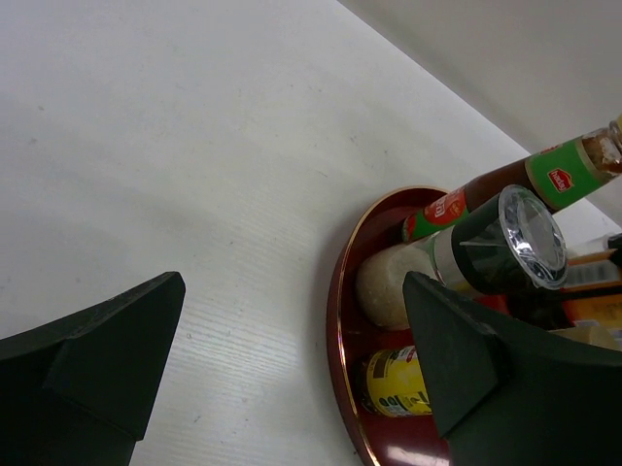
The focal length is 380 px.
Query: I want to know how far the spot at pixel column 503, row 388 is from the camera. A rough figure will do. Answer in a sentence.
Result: The spot at pixel column 503, row 388 appears at a camera distance of 7 centimetres.
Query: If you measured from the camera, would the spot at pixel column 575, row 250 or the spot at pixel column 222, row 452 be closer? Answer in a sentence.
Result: Weighing the spot at pixel column 575, row 250 against the spot at pixel column 222, row 452 for camera distance, the nearer is the spot at pixel column 222, row 452.
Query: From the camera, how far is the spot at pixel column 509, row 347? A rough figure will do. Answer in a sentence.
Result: The camera sees the spot at pixel column 509, row 347 at a depth of 7 centimetres.
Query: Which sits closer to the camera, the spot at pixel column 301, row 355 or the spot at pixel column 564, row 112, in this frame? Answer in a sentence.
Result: Between the spot at pixel column 301, row 355 and the spot at pixel column 564, row 112, the lens is nearest to the spot at pixel column 301, row 355.
